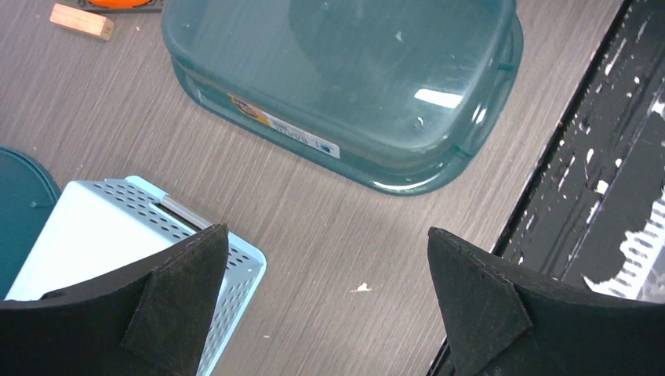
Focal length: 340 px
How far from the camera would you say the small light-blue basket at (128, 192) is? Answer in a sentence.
The distance from the camera to the small light-blue basket is 37.1 cm.
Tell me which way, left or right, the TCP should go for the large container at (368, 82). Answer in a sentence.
Compared with the jaws, the large container at (368, 82) is off to the right.
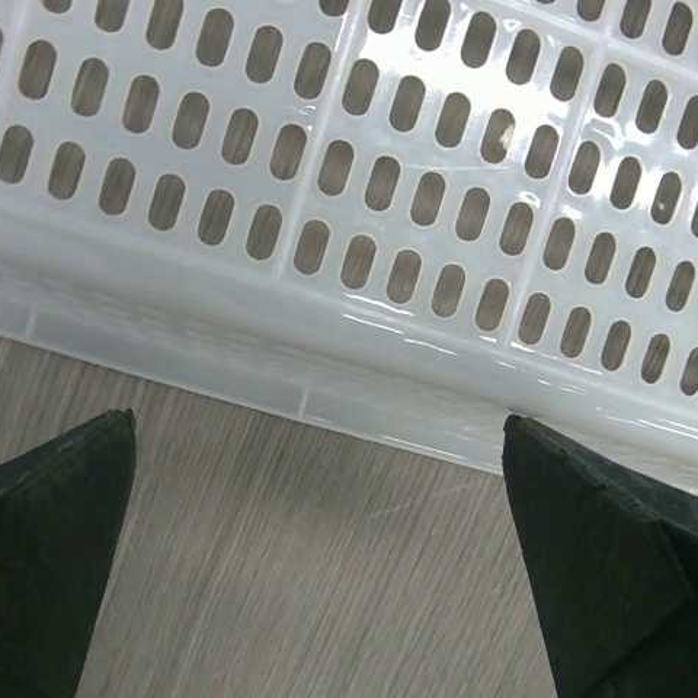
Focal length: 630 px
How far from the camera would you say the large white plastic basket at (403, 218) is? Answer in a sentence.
The distance from the camera to the large white plastic basket is 12.9 cm.
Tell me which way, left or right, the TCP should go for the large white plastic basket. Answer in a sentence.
Compared with the jaws, the large white plastic basket is off to the right.
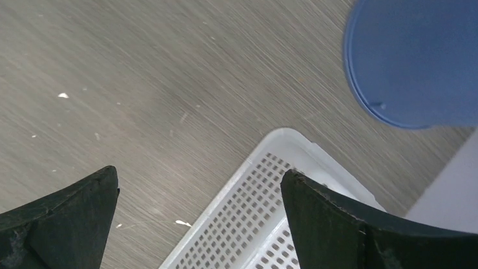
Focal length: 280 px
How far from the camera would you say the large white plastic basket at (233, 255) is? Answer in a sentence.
The distance from the camera to the large white plastic basket is 32.3 cm.
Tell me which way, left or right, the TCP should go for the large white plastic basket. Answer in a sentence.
Compared with the jaws, the large white plastic basket is off to the right.
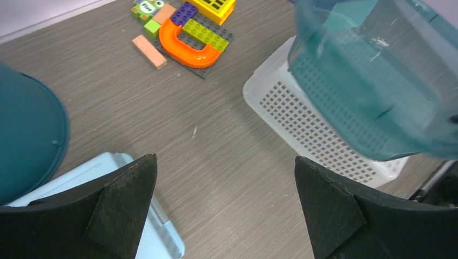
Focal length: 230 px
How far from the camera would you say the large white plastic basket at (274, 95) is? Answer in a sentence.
The distance from the camera to the large white plastic basket is 43.5 cm.
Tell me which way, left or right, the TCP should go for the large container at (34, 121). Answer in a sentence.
Compared with the jaws, the large container at (34, 121) is off to the left.
